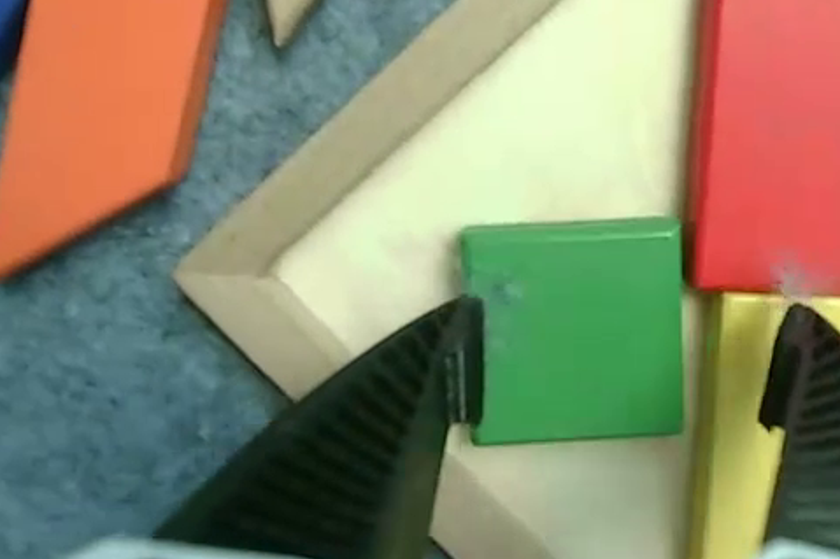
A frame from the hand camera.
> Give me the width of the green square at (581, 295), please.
Roughly 3.1 centimetres.
